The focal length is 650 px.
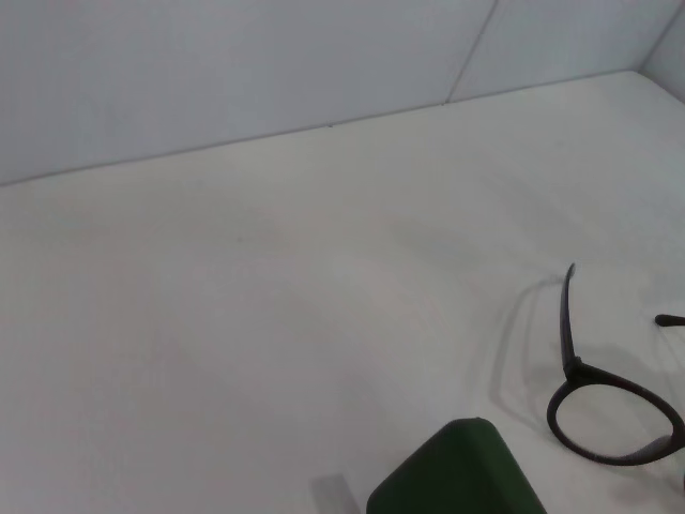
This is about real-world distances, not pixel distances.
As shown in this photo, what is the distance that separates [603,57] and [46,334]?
61.4 centimetres

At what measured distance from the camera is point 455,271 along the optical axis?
41.4 centimetres

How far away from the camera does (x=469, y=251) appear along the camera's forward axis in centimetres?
43.4

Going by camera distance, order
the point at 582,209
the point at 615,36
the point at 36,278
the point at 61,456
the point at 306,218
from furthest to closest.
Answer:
the point at 615,36 > the point at 582,209 > the point at 306,218 > the point at 36,278 > the point at 61,456

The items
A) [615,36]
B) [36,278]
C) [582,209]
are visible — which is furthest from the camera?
[615,36]

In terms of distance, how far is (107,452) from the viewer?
0.861 ft

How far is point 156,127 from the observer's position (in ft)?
1.236

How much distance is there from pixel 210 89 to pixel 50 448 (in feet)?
0.704

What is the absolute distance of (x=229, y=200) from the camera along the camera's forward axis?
0.390 meters

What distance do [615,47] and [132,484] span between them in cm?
64.6

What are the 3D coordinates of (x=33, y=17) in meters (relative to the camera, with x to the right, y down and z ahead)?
(-0.131, -0.105, 0.286)

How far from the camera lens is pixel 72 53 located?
0.309 metres

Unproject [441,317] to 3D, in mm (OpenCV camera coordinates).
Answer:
(62, 34, 380)

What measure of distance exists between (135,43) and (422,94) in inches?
10.34

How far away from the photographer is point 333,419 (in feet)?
1.006

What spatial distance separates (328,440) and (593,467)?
144mm

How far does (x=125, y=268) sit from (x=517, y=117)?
401mm

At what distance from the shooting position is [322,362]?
328 mm

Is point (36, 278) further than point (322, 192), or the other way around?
point (322, 192)

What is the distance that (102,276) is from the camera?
0.322 metres

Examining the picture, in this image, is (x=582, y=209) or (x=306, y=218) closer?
(x=306, y=218)

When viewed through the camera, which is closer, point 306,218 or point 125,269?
point 125,269

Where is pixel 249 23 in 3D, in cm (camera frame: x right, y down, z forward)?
(-4.7, -13.0, 35.9)
